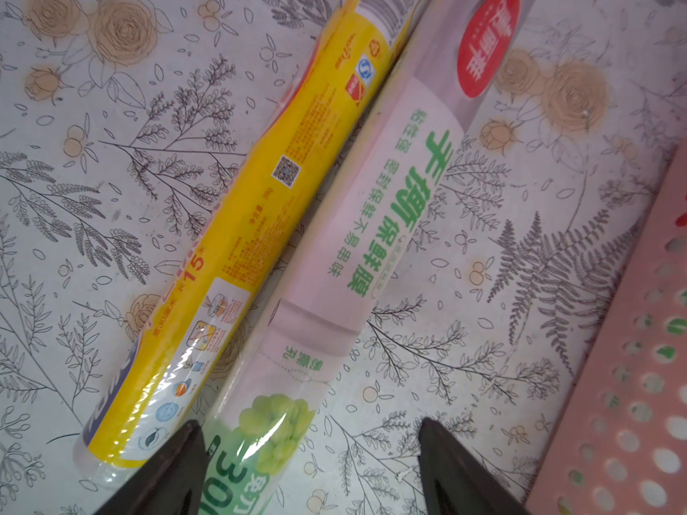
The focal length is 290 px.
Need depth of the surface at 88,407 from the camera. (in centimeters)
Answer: 15.3
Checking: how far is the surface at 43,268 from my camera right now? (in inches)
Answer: 6.0
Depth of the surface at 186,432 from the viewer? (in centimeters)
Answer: 8.0
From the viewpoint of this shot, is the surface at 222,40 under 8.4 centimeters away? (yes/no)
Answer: no
